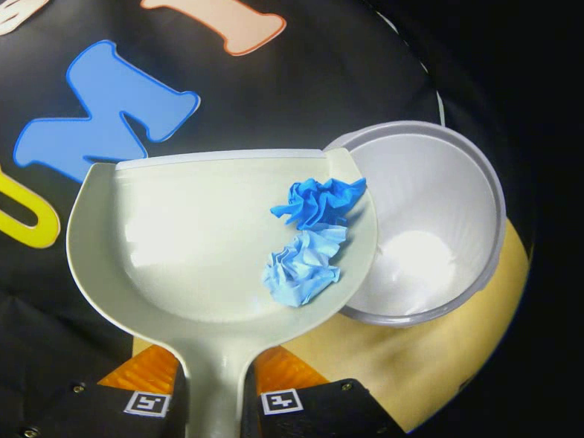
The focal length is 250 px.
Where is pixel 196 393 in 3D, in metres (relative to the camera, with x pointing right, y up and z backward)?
(-0.033, -0.082, -0.072)

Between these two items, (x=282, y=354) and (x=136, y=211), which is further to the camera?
(x=136, y=211)

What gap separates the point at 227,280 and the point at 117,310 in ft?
0.23

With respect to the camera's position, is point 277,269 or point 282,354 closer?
point 282,354

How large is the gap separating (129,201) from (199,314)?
105 millimetres

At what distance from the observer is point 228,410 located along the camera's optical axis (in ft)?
0.23

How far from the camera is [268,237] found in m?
0.16

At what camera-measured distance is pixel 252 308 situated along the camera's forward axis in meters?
0.14

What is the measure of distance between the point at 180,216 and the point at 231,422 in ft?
0.47

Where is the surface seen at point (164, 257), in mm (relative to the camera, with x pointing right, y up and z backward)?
(-82, -27, -140)

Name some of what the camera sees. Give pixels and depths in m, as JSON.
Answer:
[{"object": "dustpan", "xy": [192, 239], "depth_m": 0.149}]

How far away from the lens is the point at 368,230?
14.5 cm

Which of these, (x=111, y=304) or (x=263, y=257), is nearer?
(x=111, y=304)

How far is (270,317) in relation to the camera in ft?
0.43

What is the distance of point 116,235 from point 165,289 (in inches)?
2.26

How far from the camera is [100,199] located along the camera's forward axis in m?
0.13

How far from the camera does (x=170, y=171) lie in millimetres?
159

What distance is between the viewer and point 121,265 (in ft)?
0.43
